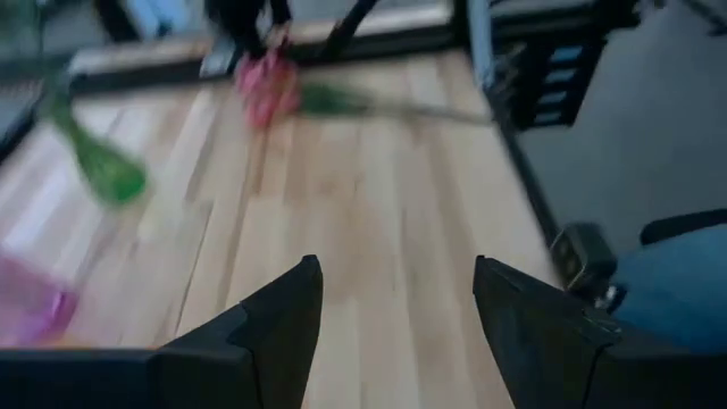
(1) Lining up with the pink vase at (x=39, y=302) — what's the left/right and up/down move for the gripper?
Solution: 0.326 meters to the left and 0.150 meters down should do it.
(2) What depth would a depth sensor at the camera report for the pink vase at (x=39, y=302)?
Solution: Approximately 0.350 meters.
